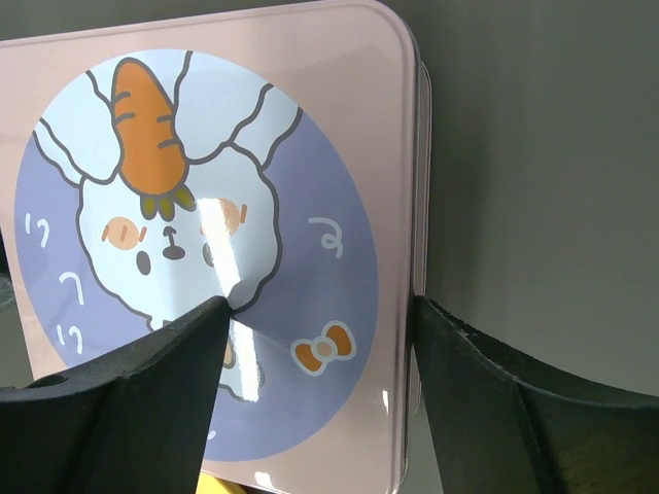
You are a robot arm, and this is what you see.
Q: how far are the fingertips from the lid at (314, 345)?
Distance is 0.016 metres.
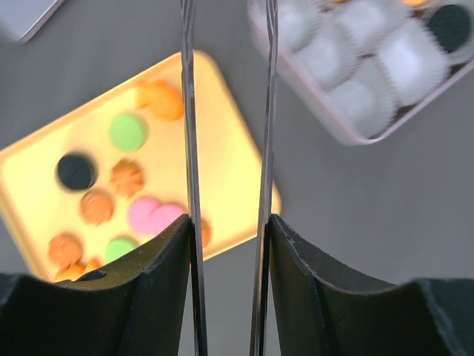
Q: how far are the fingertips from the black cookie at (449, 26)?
Distance is 0.311 metres.
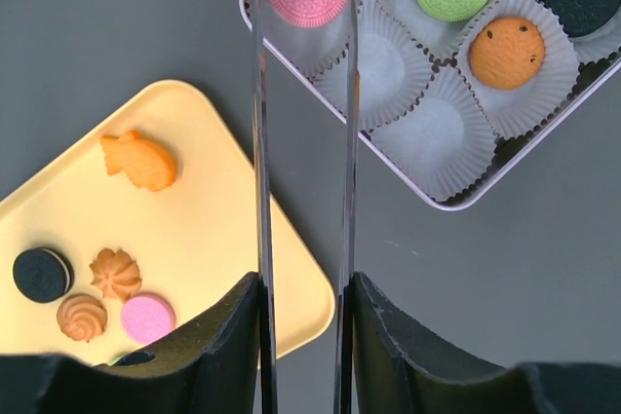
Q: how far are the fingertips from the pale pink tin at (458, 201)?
Distance is 0.134 metres.
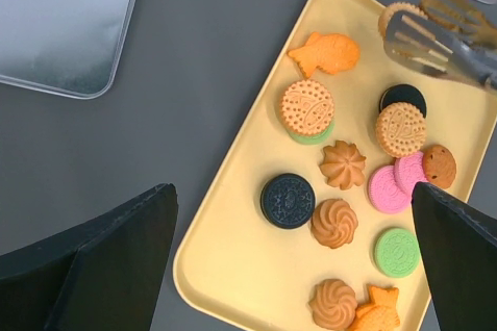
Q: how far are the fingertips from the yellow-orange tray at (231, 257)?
Distance is 0.197 metres.
